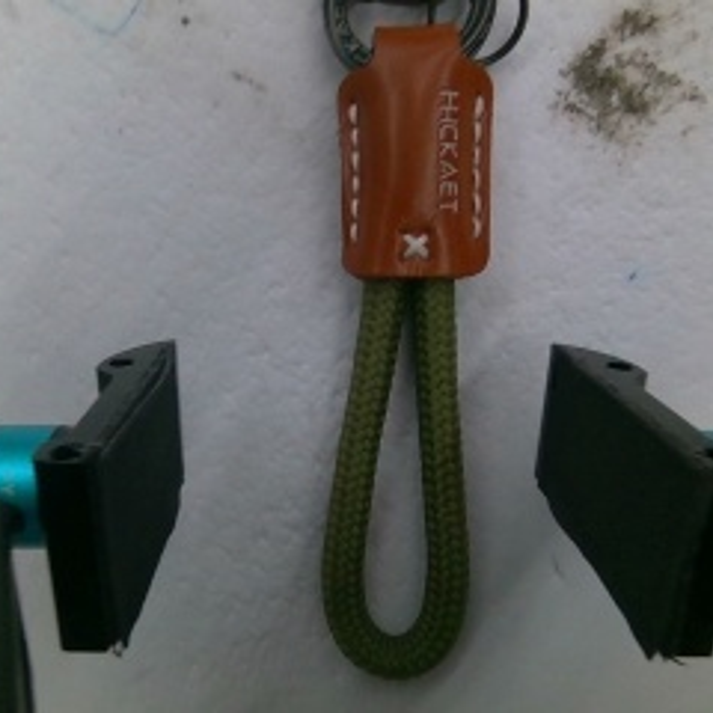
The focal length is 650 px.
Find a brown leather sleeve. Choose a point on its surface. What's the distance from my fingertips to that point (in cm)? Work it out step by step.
Where the fingertips would meet: pixel (355, 399), depth ≈ 11.4 cm
Brown leather sleeve: pixel (417, 96), depth ≈ 9.5 cm
Forward = object depth - fingertip depth = 9.5 - 11.4 = -1.9 cm
Right of the fingertips ≈ 0.8 cm
Down from the fingertips ≈ -4.6 cm
Distance = sqrt(forward^2 + right^2 + down^2) = sqrt((-1.9)^2 + 0.8^2 + (-4.6)^2) = 5.0 cm
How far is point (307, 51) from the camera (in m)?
0.11
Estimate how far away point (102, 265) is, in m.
0.11
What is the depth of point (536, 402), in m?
0.11
